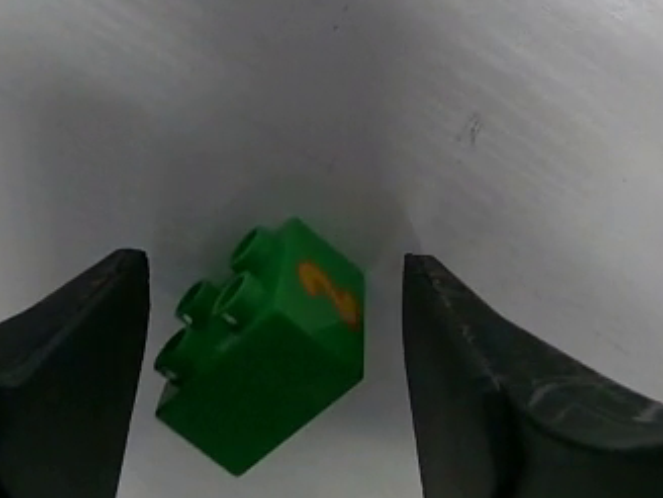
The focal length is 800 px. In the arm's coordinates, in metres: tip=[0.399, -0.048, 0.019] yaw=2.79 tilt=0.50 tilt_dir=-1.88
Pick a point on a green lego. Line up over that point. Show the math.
Green lego: pixel (267, 347)
Where the gripper would land: (271, 271)
Offset right in the picture ~ 0.001 m
Offset up in the picture ~ -0.001 m
Picture right, in the arm's axes = (cos(yaw), sin(yaw)) = (cos(2.79), sin(2.79)) = (-0.939, 0.344)
Picture up, in the arm's axes = (-sin(yaw), cos(yaw)) = (-0.344, -0.939)
Move = offset right * picture right + offset up * picture up = 0.001 * (-0.939, 0.344) + (-0.001) * (-0.344, -0.939) = (-0.001, 0.001) m
Goal = tip + move = (0.399, -0.048) + (-0.001, 0.001) = (0.398, -0.047) m
Distance to move = sqrt((-0.001)**2 + 0.001**2) = 0.001 m
Lined up to begin with (within 0.02 m)? 0.001 < 0.02, so yes
